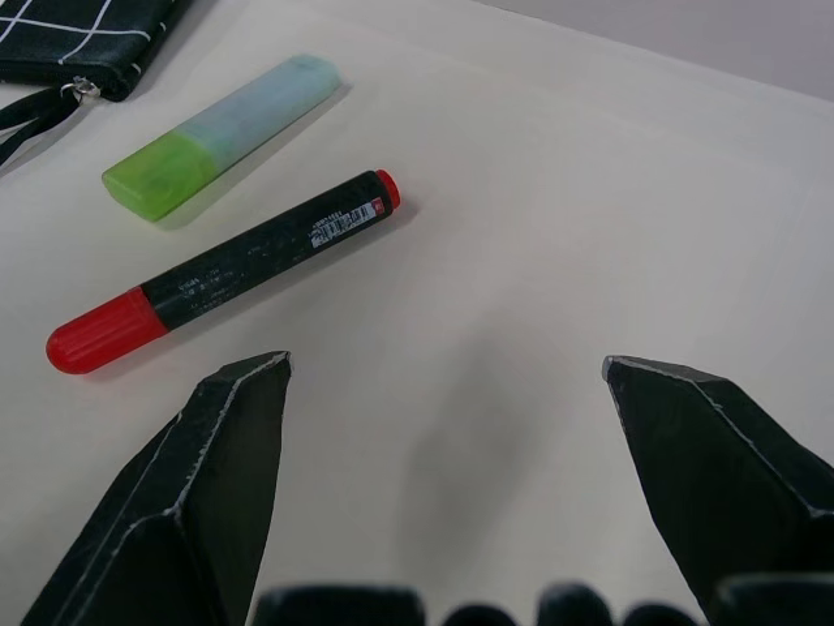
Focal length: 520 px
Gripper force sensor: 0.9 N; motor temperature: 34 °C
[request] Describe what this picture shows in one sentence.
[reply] An open gripper is over a pale surface with a red-capped black marker, a green and pale blue highlighter-like object, and part of a dark pouch with white grid lines.
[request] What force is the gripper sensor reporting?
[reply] The gripper force sensor reports 0.9 N.
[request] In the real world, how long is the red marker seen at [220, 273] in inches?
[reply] 5.3
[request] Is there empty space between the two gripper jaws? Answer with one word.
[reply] Yes
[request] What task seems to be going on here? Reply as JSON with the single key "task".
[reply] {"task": "possibly getting ready to pick up an item from the surface"}
